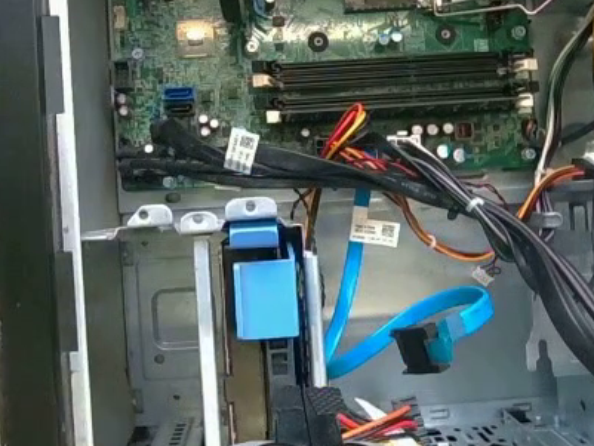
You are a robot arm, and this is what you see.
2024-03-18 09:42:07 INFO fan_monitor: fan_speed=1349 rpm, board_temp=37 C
What distance separates the spot at pixel (172, 184) from the camera? In inches, please.
13.0
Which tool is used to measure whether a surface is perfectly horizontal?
A spirit level
What is the distance between the spot at pixel (351, 240) and the spot at pixel (166, 314), measured point to point? In inches, please.
4.9
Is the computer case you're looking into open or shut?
Open
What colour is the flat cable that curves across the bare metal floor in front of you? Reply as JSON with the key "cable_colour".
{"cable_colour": "blue"}
Does the spot at pixel (3, 396) or the spot at pixel (295, 51) sit farther from the camera?
spot at pixel (295, 51)
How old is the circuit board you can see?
Can't tell from the photo
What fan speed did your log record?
The log recorded a fan speed of 1349 rpm.
